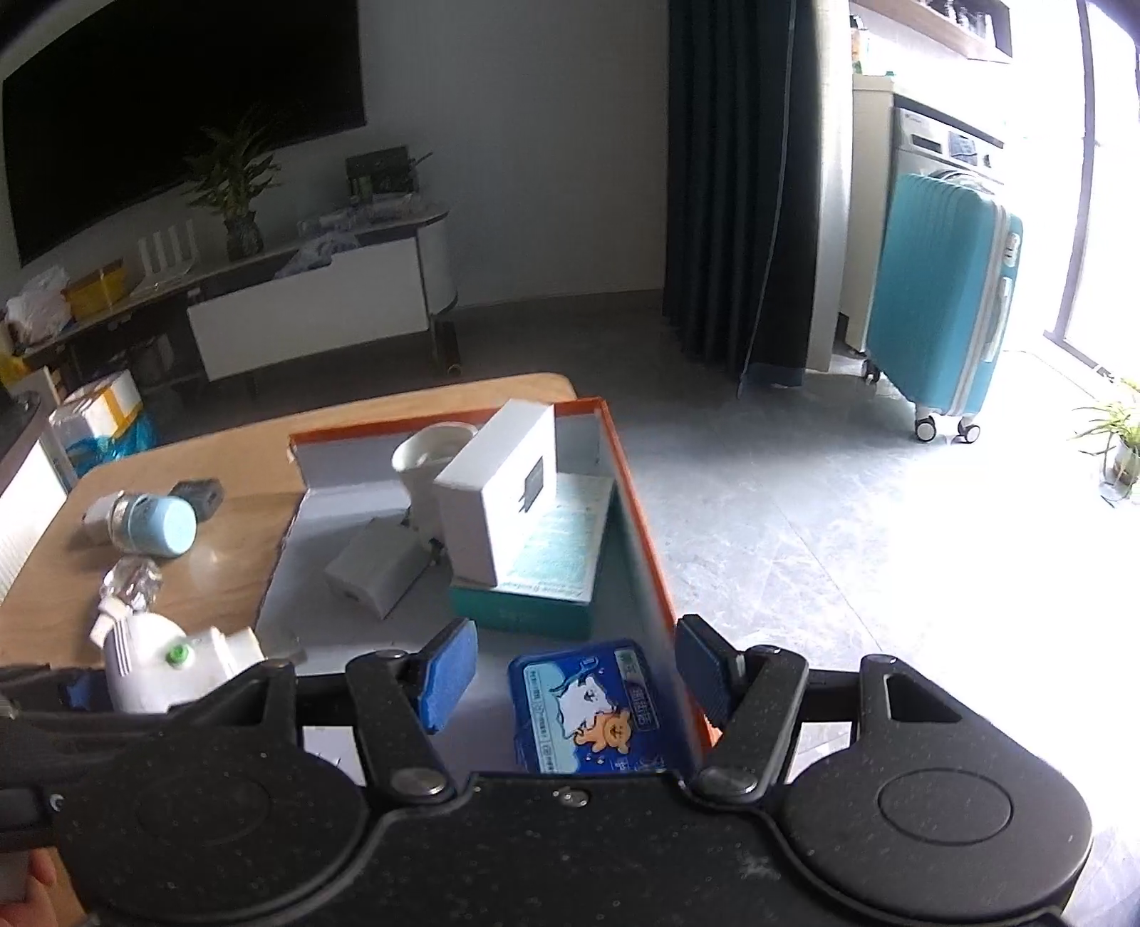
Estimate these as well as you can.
Length of the tall white box near column 496, row 487? Reply in plain English.
Answer:
About 0.087 m.
The cartoon bear near column 611, row 729 from the orange-rimmed box near column 354, row 484, distance? Reply in plain English.
Answer:
The distance is about 0.265 m.
Can you see whether the orange-rimmed box near column 354, row 484 or the cartoon bear near column 611, row 729 is farther from the camera? Reply in plain English.
Answer:
The more distant is the orange-rimmed box.
